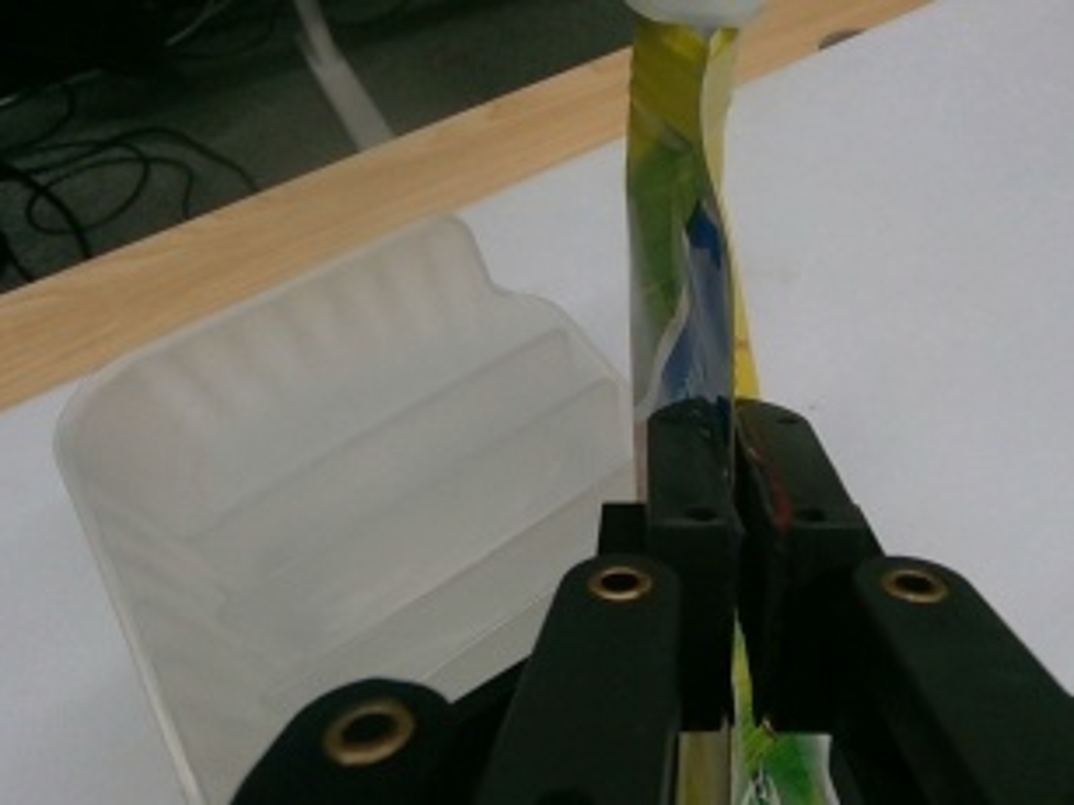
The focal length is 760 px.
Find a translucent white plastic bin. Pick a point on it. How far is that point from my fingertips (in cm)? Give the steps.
Where the fingertips would meet: at (712, 470), depth ~ 11.4 cm
Translucent white plastic bin: at (344, 463), depth ~ 25.2 cm
Ahead = object depth - fingertip depth = 25.2 - 11.4 = 13.8 cm
Right of the fingertips ~ -11.1 cm
Down from the fingertips ~ 0.7 cm
Straight-line distance = sqrt(ahead**2 + right**2 + down**2) = sqrt(13.8**2 + (-11.1)**2 + 0.7**2) = 17.7 cm
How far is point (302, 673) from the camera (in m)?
0.22
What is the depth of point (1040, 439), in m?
0.30
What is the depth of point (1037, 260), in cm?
34.7
